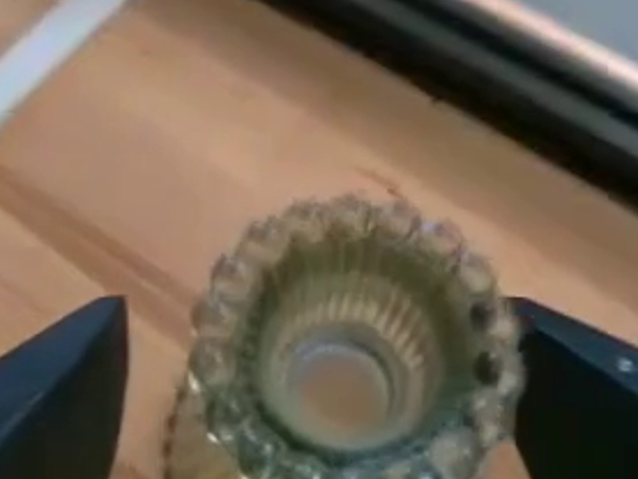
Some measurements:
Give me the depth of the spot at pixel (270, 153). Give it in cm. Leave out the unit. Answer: 20.5
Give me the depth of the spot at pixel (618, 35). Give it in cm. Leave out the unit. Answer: 128.9
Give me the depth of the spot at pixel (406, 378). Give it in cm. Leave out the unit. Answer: 9.3
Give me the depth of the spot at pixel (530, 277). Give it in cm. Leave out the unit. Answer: 19.5
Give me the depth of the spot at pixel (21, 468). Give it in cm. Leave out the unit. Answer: 6.6
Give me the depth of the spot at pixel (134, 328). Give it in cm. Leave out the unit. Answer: 18.3
